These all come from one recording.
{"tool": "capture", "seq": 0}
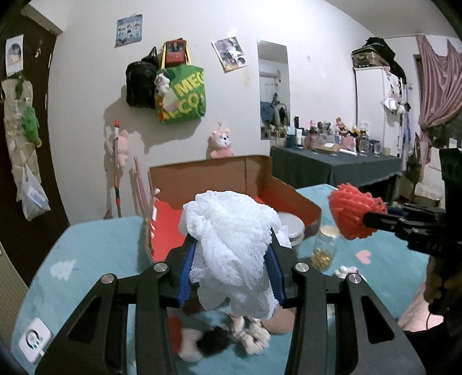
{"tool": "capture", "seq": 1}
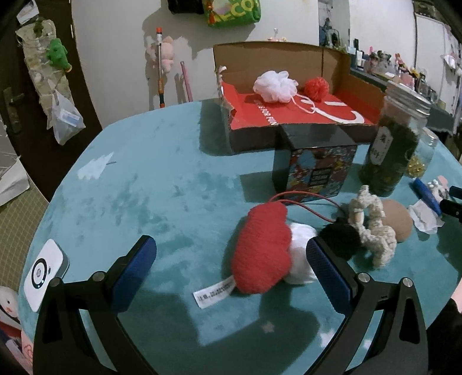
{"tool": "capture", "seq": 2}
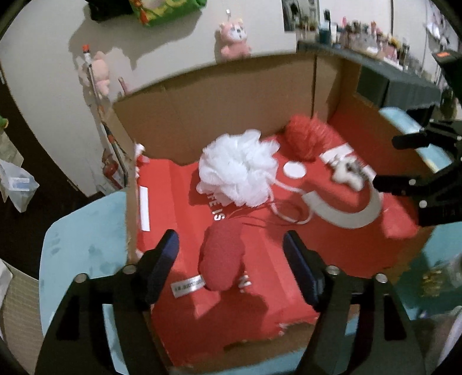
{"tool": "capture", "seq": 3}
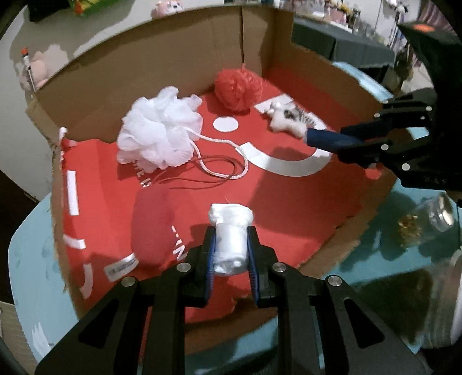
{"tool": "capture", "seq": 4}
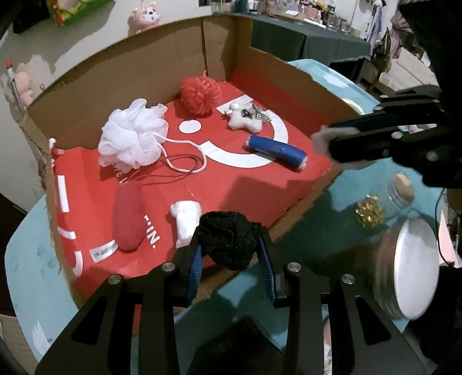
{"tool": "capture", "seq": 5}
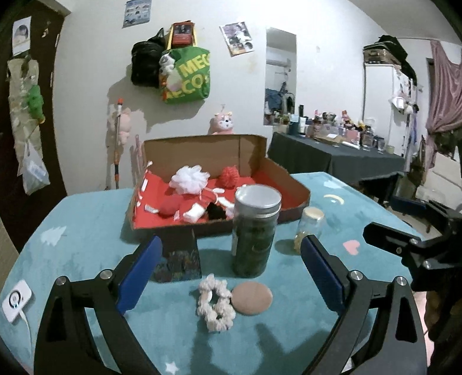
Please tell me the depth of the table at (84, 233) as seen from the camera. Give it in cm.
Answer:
Around 29.0 centimeters.
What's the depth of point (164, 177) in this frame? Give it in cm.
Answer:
Around 51.8 centimeters.
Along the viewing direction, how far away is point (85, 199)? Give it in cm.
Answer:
Around 42.1 centimeters.
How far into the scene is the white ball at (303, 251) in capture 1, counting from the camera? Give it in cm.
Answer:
Around 11.3 centimeters.
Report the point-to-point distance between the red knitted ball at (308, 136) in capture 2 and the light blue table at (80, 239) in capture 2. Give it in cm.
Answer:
Around 39.3 centimeters.
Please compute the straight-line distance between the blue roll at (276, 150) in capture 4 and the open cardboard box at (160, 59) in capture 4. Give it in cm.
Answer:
Around 21.2 centimeters.
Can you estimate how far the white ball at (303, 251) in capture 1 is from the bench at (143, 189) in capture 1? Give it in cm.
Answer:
Around 18.6 centimeters.
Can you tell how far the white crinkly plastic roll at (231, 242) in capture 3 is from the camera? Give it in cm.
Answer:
Around 9.9 centimeters.
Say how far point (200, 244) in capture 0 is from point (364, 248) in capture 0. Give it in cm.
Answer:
Around 39.9 centimeters.
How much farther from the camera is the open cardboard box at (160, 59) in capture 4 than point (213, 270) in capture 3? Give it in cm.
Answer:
11.5 centimeters.
